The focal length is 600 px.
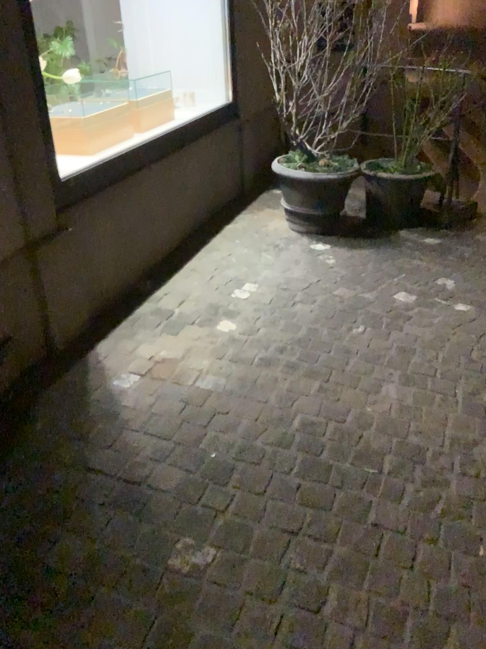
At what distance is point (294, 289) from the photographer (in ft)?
10.3

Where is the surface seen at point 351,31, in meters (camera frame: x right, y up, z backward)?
(0.58, 1.55, -3.17)

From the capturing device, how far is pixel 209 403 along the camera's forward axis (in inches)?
88.1

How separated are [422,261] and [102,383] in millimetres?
2079

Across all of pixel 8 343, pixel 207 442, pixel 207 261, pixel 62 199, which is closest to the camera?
pixel 207 442

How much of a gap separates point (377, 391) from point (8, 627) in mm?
1465

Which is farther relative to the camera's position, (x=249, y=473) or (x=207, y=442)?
(x=207, y=442)

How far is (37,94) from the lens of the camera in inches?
87.5

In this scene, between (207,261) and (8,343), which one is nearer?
(8,343)

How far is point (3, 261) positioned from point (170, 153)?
149 centimetres

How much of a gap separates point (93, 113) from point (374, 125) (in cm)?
195

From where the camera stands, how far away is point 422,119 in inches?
152

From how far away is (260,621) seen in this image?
1466 millimetres

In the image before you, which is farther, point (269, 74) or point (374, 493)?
point (269, 74)

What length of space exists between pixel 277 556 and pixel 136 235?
6.38 feet

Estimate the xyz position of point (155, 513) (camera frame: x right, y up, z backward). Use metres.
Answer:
(-0.25, -0.54, -1.75)

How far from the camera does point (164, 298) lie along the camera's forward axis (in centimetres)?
301

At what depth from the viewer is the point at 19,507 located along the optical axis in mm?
1755

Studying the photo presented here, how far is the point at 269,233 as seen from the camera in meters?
3.87

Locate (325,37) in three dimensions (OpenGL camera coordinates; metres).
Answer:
(0.46, 1.58, -3.29)

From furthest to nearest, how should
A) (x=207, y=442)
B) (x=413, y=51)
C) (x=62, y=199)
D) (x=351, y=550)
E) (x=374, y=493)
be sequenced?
1. (x=413, y=51)
2. (x=62, y=199)
3. (x=207, y=442)
4. (x=374, y=493)
5. (x=351, y=550)

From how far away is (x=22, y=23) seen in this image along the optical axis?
6.93 feet

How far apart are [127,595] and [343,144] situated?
316 cm
